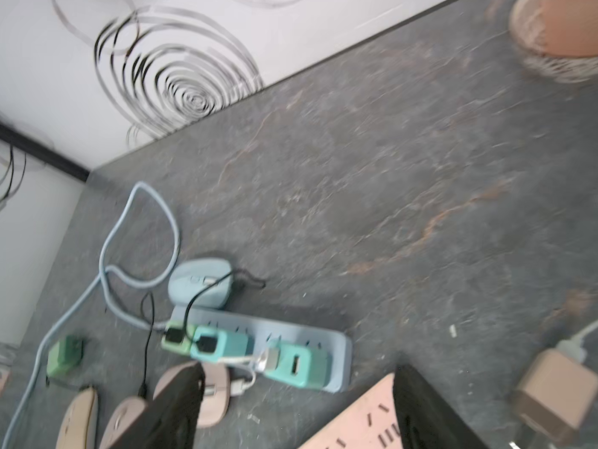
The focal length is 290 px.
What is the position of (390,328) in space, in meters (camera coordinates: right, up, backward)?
(0.084, -0.088, -0.265)

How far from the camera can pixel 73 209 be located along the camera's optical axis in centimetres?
73.6

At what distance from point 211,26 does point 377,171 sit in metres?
0.355

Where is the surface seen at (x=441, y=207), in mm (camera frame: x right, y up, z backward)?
(141, 16, -284)

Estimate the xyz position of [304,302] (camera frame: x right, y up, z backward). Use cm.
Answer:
(0.6, -7.9, -31.5)

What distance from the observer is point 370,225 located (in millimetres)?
312

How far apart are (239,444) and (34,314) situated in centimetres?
56.0

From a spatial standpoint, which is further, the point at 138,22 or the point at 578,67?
the point at 138,22

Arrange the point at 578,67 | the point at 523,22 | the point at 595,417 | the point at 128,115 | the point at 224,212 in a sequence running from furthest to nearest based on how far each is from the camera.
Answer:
the point at 128,115
the point at 224,212
the point at 523,22
the point at 578,67
the point at 595,417

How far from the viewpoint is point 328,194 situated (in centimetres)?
35.5

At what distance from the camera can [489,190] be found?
0.880ft

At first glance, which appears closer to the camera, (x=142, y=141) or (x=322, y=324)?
(x=322, y=324)

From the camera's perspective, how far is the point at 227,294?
1.159ft

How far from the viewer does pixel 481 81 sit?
31.3 cm

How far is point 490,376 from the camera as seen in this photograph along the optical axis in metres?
0.220

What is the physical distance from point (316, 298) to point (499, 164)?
8.56 inches

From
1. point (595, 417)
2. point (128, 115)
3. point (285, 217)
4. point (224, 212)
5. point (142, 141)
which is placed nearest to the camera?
point (595, 417)

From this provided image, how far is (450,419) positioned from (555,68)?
29.2cm

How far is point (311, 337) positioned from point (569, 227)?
0.751ft

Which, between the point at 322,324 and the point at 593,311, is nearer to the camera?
the point at 593,311

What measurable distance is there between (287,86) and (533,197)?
374 mm

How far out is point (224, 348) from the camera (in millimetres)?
256

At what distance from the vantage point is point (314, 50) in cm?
47.6
